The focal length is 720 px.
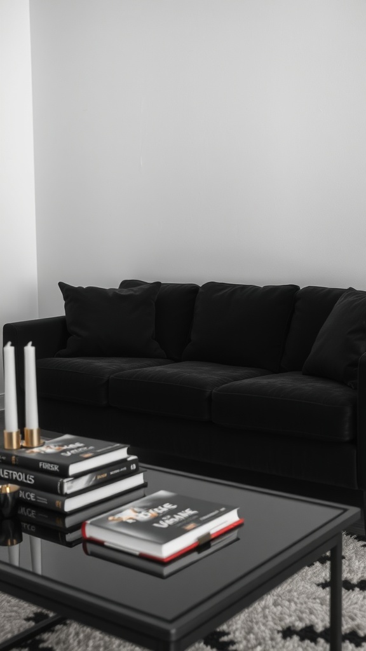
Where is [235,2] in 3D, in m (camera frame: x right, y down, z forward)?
(0.30, -1.82, 4.06)

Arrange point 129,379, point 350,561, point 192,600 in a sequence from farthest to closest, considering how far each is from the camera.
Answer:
point 129,379, point 350,561, point 192,600

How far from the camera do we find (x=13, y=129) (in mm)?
4977

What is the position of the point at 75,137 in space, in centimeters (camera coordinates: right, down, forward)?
(-72, -127, 488)

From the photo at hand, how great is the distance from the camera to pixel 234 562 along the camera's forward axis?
4.80ft

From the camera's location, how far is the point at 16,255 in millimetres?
5066

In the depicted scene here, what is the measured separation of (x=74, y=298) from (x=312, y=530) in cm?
267

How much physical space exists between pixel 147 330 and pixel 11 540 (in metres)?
2.44

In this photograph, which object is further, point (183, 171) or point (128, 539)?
point (183, 171)

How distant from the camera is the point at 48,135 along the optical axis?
5.03 metres

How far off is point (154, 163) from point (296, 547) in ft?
11.0

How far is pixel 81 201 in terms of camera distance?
193 inches

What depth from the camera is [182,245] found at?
4434 millimetres

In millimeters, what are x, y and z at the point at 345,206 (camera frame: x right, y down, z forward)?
(853, -621, 3777)

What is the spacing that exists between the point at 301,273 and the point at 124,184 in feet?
4.56

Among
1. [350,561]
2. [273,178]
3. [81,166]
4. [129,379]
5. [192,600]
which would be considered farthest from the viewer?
[81,166]

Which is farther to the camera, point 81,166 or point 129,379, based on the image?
point 81,166

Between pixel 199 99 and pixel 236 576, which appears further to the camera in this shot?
pixel 199 99

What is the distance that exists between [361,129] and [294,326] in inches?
42.4

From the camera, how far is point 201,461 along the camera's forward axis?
3342 millimetres

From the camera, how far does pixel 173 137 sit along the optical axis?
4.41m

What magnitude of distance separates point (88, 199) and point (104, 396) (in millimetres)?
1838

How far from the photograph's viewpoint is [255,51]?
13.2ft
